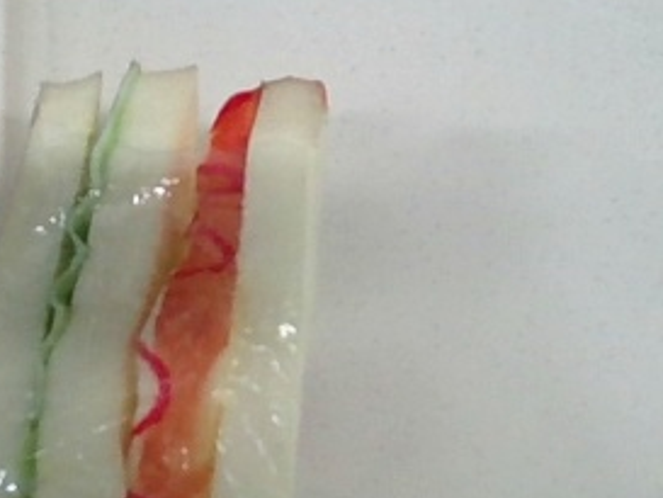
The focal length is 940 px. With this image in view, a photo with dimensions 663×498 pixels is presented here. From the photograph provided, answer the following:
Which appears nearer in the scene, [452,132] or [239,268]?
[239,268]

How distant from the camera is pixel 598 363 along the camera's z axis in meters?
0.243

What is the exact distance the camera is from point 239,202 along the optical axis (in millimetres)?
145

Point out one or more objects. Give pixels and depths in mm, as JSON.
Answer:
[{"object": "sandwich", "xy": [149, 416], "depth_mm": 136}, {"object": "cream tray", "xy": [627, 149], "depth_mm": 235}]

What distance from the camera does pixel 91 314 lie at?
0.138 m

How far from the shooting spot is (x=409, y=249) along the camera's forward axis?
23.6 cm

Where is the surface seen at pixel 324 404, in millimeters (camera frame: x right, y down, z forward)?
(-2, 40, 241)

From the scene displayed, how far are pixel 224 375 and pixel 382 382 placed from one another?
0.353 ft

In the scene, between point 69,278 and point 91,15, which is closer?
point 69,278

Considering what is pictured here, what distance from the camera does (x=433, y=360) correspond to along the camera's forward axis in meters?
0.241

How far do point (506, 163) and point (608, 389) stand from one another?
0.208 ft

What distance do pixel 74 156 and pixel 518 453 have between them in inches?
5.84

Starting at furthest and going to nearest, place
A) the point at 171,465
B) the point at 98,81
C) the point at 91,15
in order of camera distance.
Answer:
the point at 91,15 → the point at 98,81 → the point at 171,465

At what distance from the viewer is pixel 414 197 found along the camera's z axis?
0.234 meters

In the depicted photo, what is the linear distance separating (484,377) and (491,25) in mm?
87

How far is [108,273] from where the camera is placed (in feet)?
0.460

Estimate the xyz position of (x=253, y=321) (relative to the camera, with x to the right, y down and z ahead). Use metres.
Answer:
(-0.012, 0.011, 0.141)

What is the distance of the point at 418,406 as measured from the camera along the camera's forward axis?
9.54 inches
